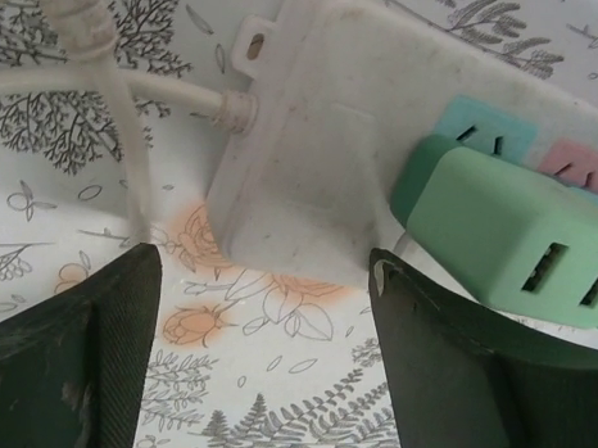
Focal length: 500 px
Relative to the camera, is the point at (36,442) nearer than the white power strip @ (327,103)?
Yes
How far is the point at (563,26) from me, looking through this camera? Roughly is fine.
7 inches
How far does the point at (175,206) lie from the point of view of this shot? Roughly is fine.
6 inches
